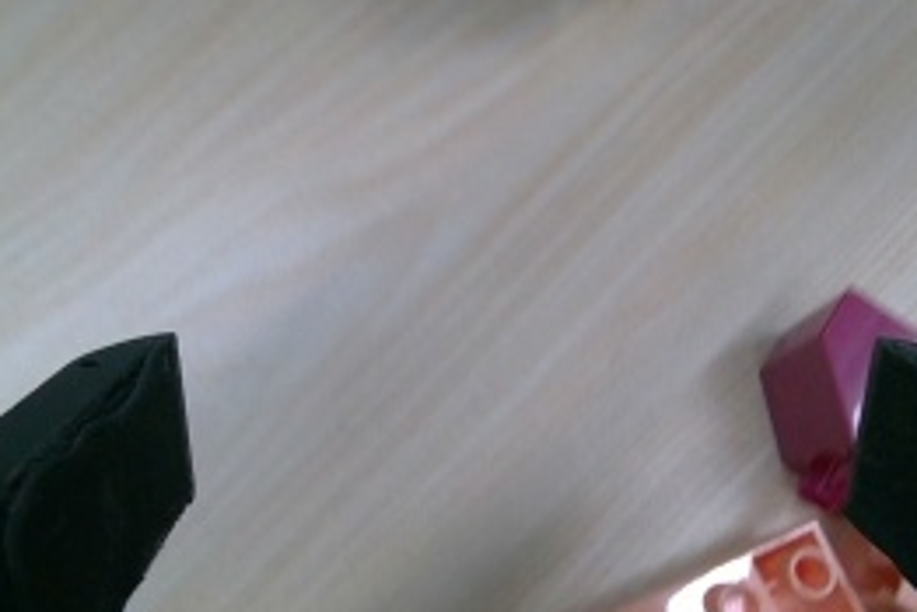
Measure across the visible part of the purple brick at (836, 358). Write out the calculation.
Physical size ≈ 4.2 cm
Edge pixels: (789, 466), (864, 297)
Size in the image = √((864 - 789)² + (466 - 297)²) = 185 px
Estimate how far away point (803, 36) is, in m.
0.213
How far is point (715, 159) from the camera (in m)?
0.200
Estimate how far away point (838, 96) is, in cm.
20.7
